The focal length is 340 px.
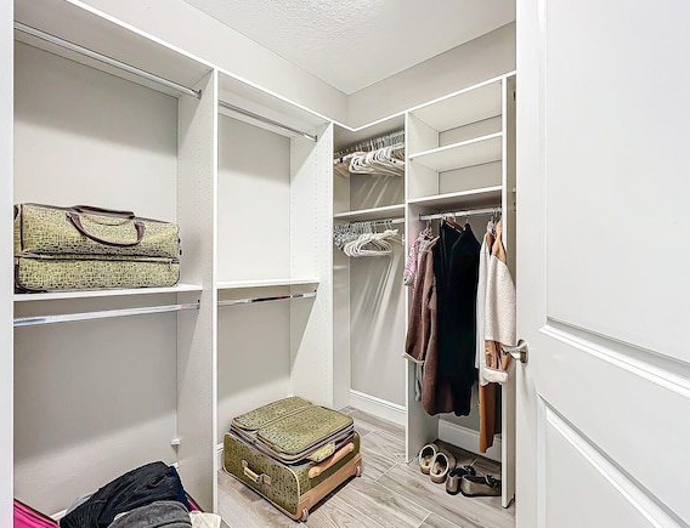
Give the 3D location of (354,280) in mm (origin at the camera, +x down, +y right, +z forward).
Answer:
(143, 80, 2817)

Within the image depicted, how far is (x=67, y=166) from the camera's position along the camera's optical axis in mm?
1553

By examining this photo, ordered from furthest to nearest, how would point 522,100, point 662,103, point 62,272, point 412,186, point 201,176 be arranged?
1. point 412,186
2. point 201,176
3. point 62,272
4. point 522,100
5. point 662,103

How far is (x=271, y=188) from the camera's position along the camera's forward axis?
239cm

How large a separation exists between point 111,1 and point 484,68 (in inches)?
80.4

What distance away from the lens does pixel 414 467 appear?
2012 millimetres

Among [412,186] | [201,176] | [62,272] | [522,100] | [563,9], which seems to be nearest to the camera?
[563,9]

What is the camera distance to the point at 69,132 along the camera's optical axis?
1.56 metres

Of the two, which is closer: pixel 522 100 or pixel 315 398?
pixel 522 100

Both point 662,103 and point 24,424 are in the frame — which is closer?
point 662,103

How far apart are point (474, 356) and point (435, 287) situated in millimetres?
444

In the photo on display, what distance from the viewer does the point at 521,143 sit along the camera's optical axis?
1034mm

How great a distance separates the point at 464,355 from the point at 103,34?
2.19m

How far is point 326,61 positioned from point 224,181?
116 centimetres

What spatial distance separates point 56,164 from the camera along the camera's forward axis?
5.01ft

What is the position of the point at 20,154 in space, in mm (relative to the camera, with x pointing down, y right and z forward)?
(-448, -1332, 1440)

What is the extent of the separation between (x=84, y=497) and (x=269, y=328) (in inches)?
47.7

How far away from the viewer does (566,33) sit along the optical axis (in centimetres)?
77

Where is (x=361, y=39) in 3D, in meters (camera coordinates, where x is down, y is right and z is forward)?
(-1.45, 0.11, 2.21)

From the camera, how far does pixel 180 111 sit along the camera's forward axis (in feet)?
6.14

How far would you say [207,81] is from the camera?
5.45 feet

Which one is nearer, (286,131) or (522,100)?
(522,100)

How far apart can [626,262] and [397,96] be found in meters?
2.35
